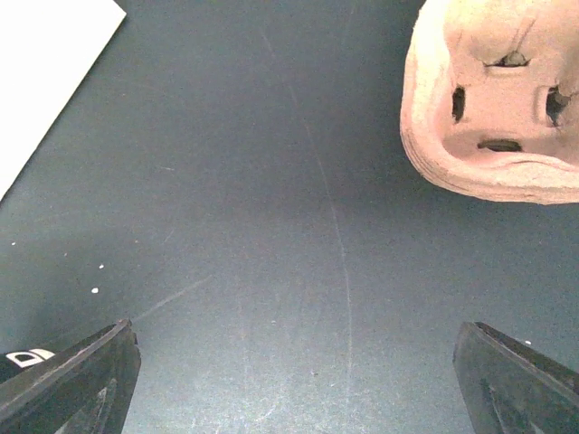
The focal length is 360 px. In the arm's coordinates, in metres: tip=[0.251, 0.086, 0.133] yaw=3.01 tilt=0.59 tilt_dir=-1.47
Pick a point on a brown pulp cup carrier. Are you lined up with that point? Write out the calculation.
Brown pulp cup carrier: at (498, 100)
Where the gripper would land: (326, 295)
Offset right in the picture ≈ 0.097 m
Offset up in the picture ≈ 0.107 m
Picture right, in the arm's axes = (cos(yaw), sin(yaw)) = (cos(3.01), sin(3.01)) = (-0.991, 0.131)
Picture up, in the arm's axes = (-sin(yaw), cos(yaw)) = (-0.131, -0.991)
Move = offset right × picture right + offset up × picture up = 0.097 × (-0.991, 0.131) + 0.107 × (-0.131, -0.991) = (-0.110, -0.093) m
New position = tip + move = (0.251, 0.086) + (-0.110, -0.093) = (0.141, -0.007) m
Length of the move = √((-0.110)² + (-0.093)²) = 0.144 m
Lined up (within 0.02 m)? 0.144 ≥ 0.02, so no
